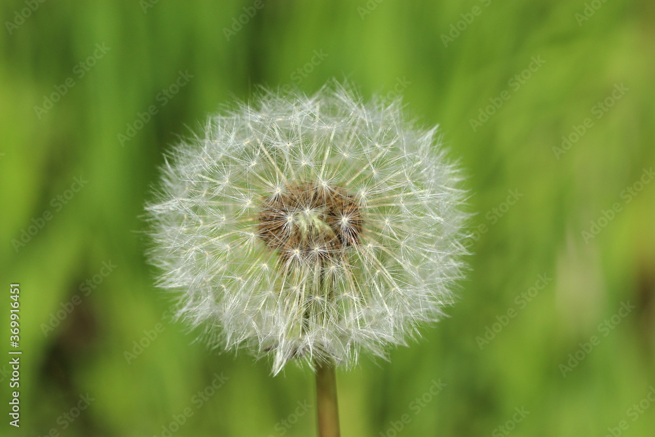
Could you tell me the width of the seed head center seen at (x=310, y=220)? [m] 0.014 m.
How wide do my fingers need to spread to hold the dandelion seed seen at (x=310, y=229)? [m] 0.046 m.
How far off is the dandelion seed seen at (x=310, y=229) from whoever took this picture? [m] 0.091 m.
